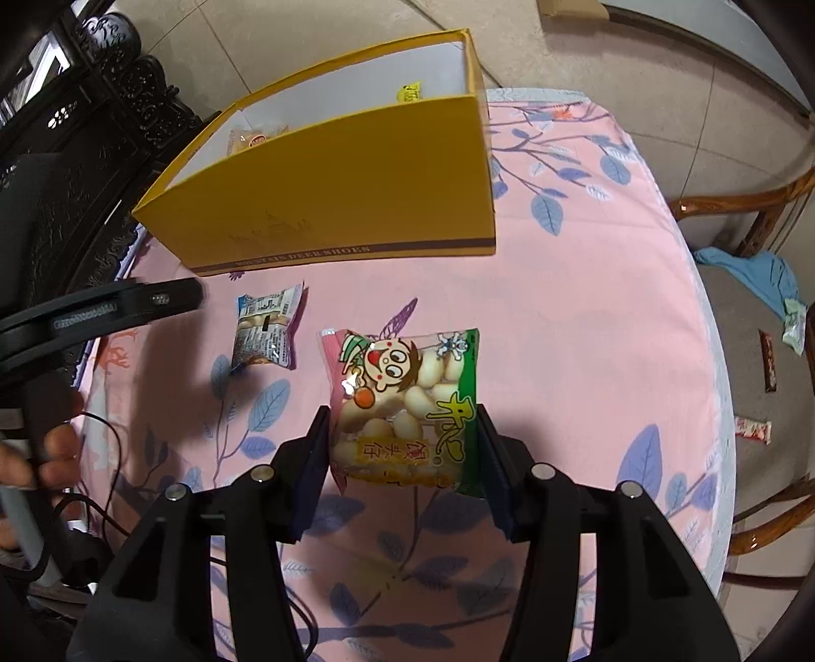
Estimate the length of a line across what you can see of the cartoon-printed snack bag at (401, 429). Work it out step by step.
Physical size ≈ 5.6 cm
Edges: (400, 337), (402, 485)
Apparent size = √((402 - 400)² + (485 - 337)²) = 148 px
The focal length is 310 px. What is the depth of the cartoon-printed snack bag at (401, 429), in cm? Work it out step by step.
Distance from the camera = focal length × physical size / apparent size = 310 × 5.6 / 148 = 11.7 cm
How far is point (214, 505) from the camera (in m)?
0.065
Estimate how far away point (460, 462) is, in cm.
10.4
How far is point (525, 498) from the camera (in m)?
0.070
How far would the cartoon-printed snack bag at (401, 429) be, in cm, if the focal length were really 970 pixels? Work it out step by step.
Distance from the camera = focal length × physical size / apparent size = 970 × 5.6 / 148 = 36.7 cm
